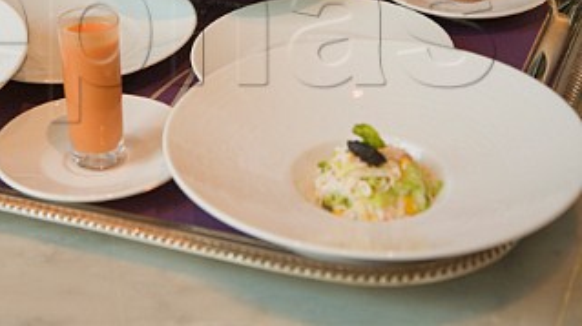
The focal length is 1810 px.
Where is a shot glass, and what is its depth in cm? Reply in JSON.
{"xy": [93, 84], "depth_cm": 122.6}
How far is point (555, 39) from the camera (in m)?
1.382
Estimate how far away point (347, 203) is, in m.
1.164
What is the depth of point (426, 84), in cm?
126.8
